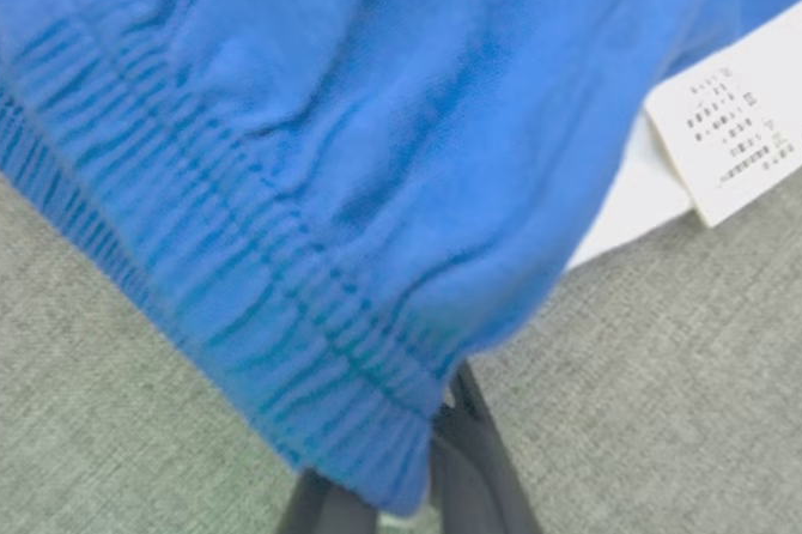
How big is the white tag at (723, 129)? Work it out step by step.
Actual size ≈ 2.7 cm
Edges: (684, 71), (765, 192)
Size in pixels = √((765 - 684)² + (192 - 71)²) = 146 px
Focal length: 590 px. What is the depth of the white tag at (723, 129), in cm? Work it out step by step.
Depth = focal length × actual size / size in pixels = 590 × 2.7 / 146 = 10.9 cm
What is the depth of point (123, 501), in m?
0.10
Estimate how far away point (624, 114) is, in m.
0.10
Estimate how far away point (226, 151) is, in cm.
8.9
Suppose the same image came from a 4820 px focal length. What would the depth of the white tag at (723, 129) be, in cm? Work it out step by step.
Depth = focal length × actual size / size in pixels = 4820 × 2.7 / 146 = 89.1 cm
